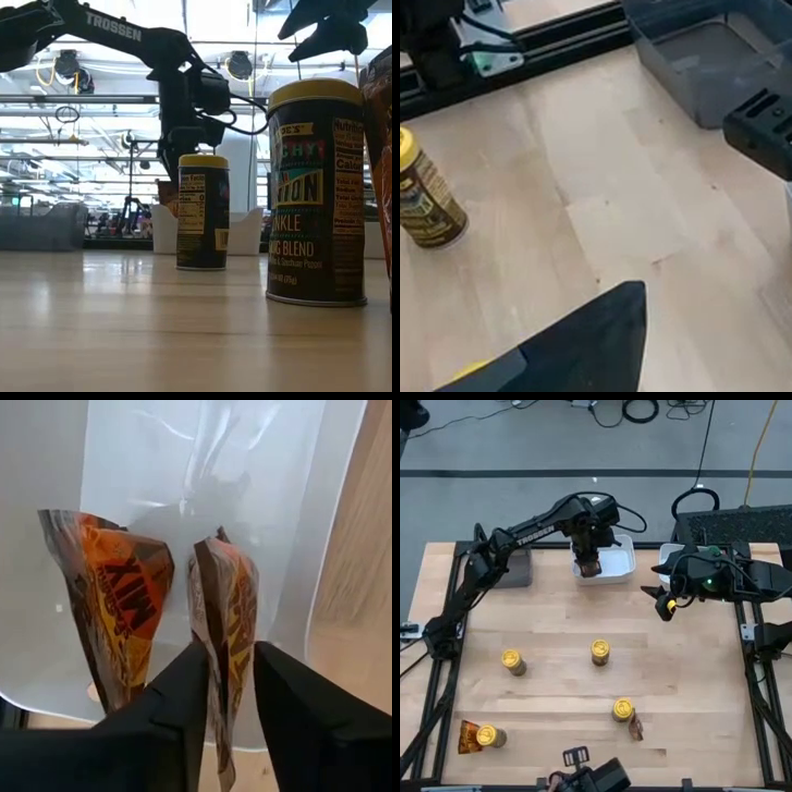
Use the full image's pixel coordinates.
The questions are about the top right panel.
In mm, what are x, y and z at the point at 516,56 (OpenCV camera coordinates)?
(-87, -160, 661)

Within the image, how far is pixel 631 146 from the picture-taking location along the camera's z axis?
0.559m

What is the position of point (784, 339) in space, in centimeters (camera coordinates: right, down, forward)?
(14.1, 11.0, 38.4)

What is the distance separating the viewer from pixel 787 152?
24.4 cm

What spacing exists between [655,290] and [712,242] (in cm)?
6.5

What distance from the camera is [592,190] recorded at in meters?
0.531

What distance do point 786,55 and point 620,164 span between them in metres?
0.197

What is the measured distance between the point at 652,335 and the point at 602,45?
389mm

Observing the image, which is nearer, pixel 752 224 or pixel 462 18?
pixel 752 224

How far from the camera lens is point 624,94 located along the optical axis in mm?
616

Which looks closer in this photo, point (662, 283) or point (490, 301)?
point (662, 283)

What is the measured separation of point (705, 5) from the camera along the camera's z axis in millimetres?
659

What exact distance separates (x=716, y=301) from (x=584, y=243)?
0.437 ft

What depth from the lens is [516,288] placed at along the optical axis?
1.567ft

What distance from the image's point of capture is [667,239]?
472mm

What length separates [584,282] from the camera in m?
0.465

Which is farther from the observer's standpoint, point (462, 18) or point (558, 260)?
point (462, 18)
